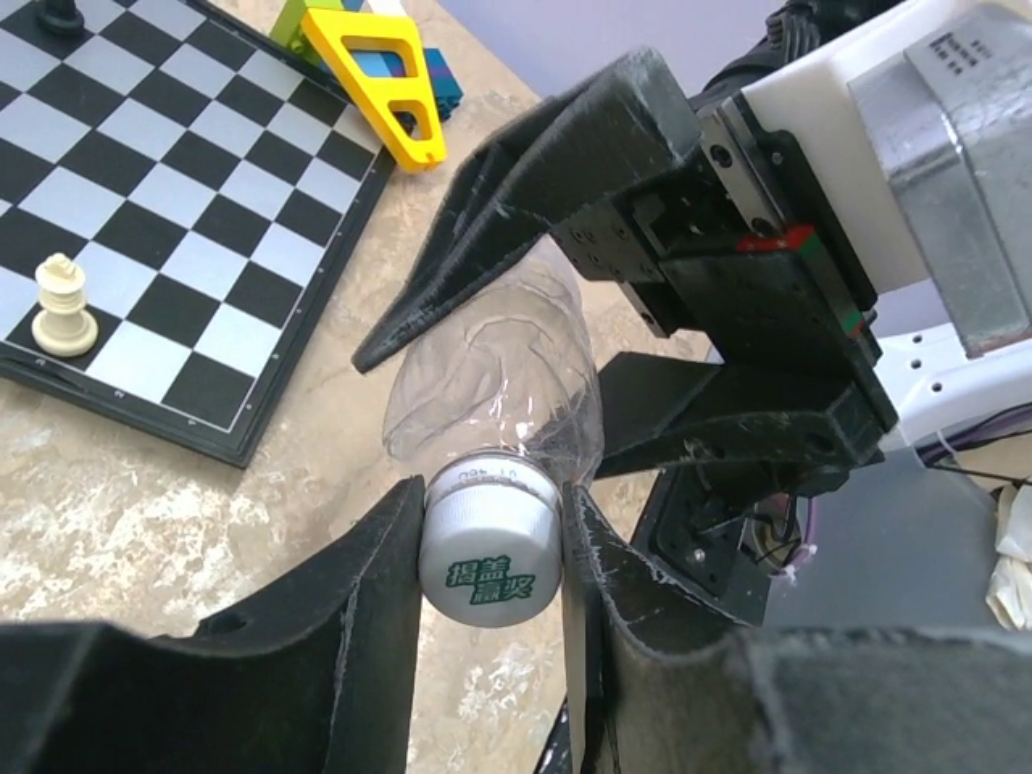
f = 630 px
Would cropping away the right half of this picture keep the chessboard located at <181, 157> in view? yes
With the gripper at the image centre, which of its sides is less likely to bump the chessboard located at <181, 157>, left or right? right
